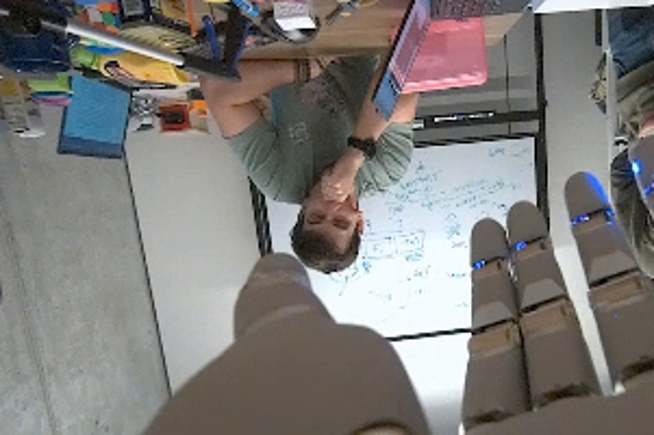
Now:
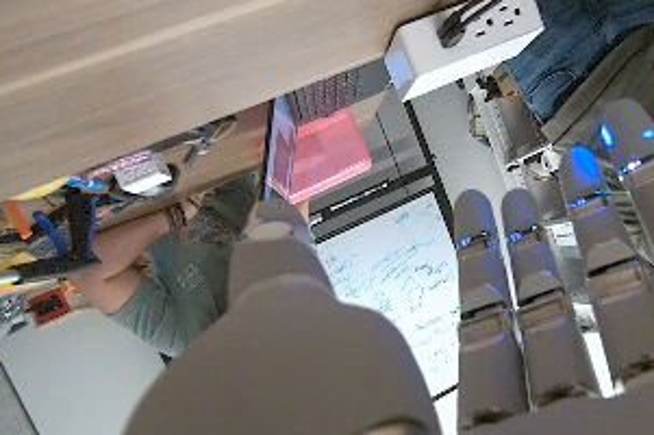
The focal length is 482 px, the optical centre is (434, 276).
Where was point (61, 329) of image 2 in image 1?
[179, 141]
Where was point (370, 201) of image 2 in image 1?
[473, 125]
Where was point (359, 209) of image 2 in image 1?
[460, 129]
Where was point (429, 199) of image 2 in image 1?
[527, 143]
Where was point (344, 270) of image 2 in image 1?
[427, 181]
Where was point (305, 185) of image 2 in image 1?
[420, 79]
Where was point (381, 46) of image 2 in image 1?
out of view
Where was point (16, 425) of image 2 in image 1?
[124, 209]
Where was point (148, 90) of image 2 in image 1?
out of view
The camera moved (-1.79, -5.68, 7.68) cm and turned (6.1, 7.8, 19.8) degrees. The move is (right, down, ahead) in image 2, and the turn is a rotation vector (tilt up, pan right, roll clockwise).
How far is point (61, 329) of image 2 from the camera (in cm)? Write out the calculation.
In image 1: (179, 141)
Lens distortion: small, but non-square pixels can throw off triangulation
Depth by eye ~ 200.6 cm
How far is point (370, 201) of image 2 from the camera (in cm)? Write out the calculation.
In image 1: (473, 125)
Lens distortion: small, but non-square pixels can throw off triangulation
Depth by eye ~ 210.0 cm
